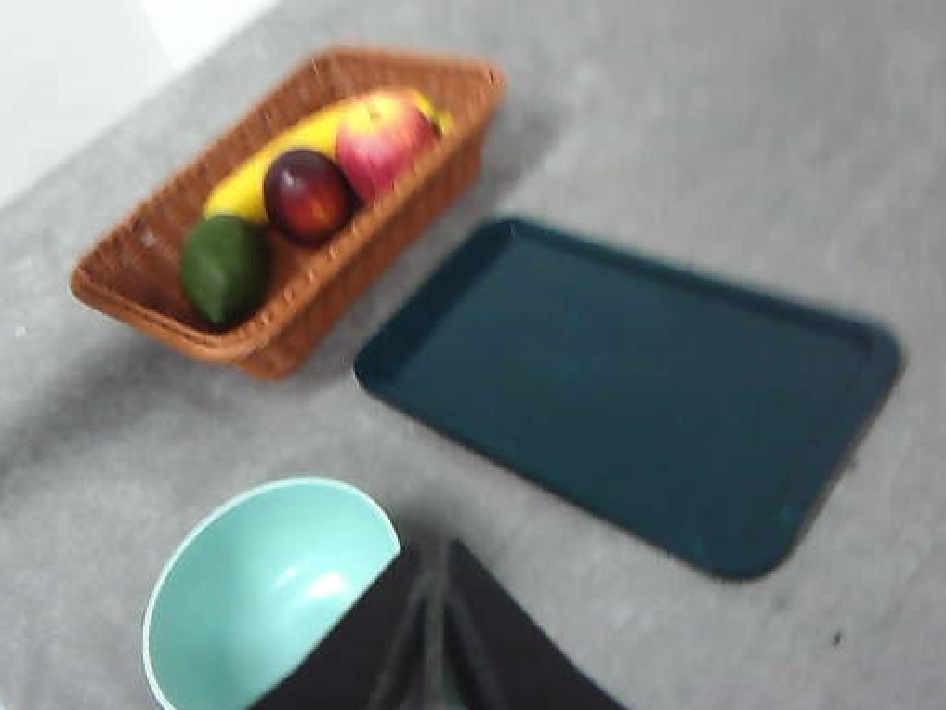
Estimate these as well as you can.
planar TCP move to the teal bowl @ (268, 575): Left: 8.0 centimetres; down: 17.3 centimetres.
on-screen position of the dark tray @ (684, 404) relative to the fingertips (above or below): Above.
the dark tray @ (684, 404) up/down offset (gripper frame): Down: 10.1 centimetres.
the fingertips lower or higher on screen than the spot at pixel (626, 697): Higher.
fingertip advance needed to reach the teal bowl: 24.6 centimetres.
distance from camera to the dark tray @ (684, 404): 43.1 centimetres.
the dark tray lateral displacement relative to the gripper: Right: 13.1 centimetres.
